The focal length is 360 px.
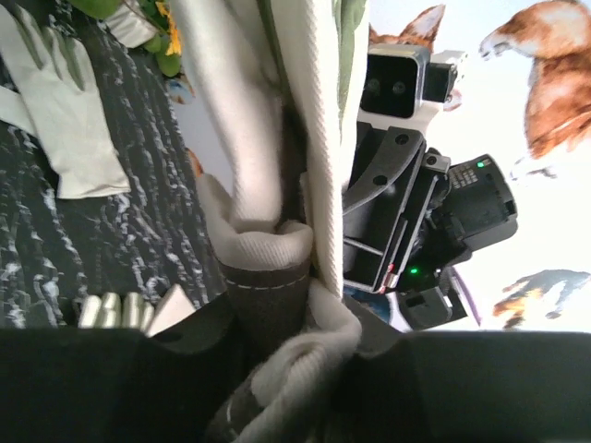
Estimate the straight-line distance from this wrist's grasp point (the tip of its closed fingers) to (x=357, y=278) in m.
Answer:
0.077

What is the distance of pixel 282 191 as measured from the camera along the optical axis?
3.55 inches

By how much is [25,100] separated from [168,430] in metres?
0.525

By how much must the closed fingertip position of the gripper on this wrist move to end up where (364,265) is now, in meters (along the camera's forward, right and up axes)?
(0.067, 0.046, -0.006)

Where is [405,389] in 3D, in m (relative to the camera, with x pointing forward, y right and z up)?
(0.032, 0.010, -0.014)

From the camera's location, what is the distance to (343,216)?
19.0 cm

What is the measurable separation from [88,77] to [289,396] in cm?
61.8

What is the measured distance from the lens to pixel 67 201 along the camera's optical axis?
0.462 m

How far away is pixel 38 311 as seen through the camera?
1.269ft

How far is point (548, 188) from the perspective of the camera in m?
0.696

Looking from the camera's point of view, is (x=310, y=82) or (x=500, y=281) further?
(x=500, y=281)

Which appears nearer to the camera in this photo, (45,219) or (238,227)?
(238,227)

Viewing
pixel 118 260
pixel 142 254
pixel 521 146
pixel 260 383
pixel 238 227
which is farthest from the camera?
pixel 521 146

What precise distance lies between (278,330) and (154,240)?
1.856 feet

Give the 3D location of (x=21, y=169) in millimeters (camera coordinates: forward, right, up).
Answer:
(413, -308, 64)

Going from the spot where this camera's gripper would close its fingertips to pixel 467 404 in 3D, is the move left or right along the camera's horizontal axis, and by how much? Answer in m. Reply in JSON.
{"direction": "right", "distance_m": 0.016}

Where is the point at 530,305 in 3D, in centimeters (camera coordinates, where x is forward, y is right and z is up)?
(72.7, 49.2, -16.5)

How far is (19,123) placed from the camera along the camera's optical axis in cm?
42.2

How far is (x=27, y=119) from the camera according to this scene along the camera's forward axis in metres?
0.429

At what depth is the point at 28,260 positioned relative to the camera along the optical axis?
0.391 m

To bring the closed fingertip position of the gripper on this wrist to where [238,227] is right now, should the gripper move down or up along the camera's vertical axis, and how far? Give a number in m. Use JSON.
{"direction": "up", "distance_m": 0.018}

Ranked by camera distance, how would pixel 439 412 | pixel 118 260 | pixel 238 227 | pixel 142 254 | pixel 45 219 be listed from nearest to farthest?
1. pixel 439 412
2. pixel 238 227
3. pixel 45 219
4. pixel 118 260
5. pixel 142 254

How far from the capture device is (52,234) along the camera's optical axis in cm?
42.8

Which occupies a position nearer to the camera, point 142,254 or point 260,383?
point 260,383

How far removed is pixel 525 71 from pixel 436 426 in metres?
0.847

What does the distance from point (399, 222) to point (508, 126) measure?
0.634m

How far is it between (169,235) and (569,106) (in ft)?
2.562
